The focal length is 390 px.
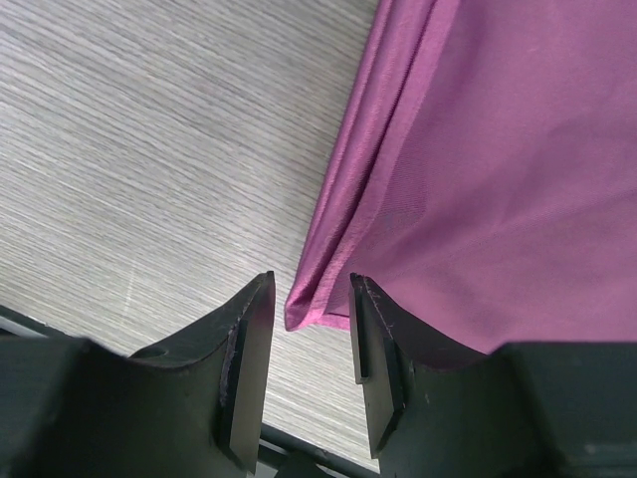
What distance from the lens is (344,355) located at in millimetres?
209

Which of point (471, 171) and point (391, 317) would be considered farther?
point (471, 171)

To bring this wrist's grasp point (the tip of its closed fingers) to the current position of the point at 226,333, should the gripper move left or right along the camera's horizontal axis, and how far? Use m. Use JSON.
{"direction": "left", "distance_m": 0.018}

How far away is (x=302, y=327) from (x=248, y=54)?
0.408 feet

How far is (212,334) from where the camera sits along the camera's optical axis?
0.288 feet

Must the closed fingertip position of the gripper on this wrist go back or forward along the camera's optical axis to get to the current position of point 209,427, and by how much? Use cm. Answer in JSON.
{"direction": "back", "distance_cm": 8.4}

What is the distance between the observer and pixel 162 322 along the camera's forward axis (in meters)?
0.217

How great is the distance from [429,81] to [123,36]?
4.52 inches

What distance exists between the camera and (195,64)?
147 mm

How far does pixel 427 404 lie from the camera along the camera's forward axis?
51 millimetres

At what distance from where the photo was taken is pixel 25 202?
7.53 inches

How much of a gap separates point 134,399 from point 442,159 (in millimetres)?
133

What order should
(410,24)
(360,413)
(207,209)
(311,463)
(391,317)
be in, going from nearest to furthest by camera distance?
(391,317), (410,24), (207,209), (360,413), (311,463)

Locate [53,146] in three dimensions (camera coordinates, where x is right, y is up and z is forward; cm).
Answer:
(-12.0, 4.1, 17.4)

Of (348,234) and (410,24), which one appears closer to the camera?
(410,24)

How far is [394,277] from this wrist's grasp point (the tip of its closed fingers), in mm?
45

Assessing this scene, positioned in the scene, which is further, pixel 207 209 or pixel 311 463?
pixel 311 463

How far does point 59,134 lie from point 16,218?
60 mm

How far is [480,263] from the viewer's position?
16.9 cm

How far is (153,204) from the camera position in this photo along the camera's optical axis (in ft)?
0.593

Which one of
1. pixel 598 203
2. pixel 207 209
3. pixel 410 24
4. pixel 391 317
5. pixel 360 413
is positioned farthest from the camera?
pixel 360 413

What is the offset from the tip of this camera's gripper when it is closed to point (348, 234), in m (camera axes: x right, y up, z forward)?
(0.015, 0.020, 0.013)

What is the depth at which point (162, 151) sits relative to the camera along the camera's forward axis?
16.7 cm

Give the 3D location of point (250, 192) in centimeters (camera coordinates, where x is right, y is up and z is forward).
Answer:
(-3.0, 2.0, 17.0)

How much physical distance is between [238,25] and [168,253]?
110 millimetres

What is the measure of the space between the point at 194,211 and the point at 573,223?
161 mm

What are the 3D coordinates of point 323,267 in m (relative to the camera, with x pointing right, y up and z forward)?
(0.002, -0.013, 0.171)
